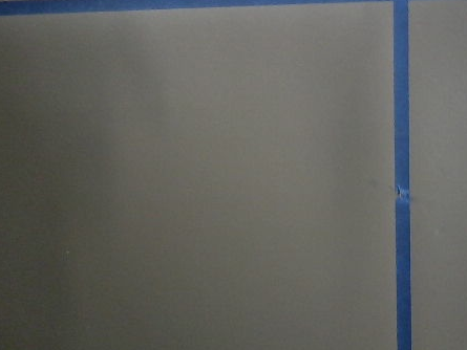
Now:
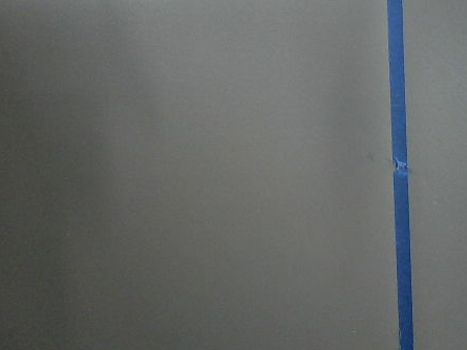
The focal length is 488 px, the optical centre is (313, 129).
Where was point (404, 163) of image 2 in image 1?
[406, 191]
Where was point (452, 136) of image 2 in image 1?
[455, 166]
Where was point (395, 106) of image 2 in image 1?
[398, 134]
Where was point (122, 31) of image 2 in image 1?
[128, 53]
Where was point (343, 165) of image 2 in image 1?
[346, 191]
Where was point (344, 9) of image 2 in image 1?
[351, 37]
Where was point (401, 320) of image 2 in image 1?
[399, 347]
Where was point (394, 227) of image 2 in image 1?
[394, 255]
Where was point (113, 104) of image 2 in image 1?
[118, 124]
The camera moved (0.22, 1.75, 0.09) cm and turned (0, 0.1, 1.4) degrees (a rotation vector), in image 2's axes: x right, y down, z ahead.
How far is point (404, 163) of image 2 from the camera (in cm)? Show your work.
Same point in image 1: (406, 191)
Lens distortion: small
Without the rotation = (406, 191) rotated by (0, -0.1, -1.4) degrees = (407, 189)
Disparity in y = 189 - 163 = 26 px
Pixels from centre = 189 - 129 = 60 px
Depth = (focal length * move down - pixels from centre * move ahead) / disparity = (488 * 1.75 - 60 * 0.09) / 26 = (854 - 5.4) / 26 = 848.6 / 26 = 32.6 cm
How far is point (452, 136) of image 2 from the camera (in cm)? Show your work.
Same point in image 1: (455, 166)
Lens distortion: small
Without the rotation = (455, 166) rotated by (0, -0.1, -1.4) degrees = (455, 163)
Disparity in y = 163 - 136 = 27 px
Pixels from centre = 163 - 129 = 34 px
Depth = (focal length * move down - pixels from centre * move ahead) / disparity = (488 * 1.75 - 34 * 0.09) / 27 = (854 - 3.06) / 27 = 850.94 / 27 = 31.5 cm
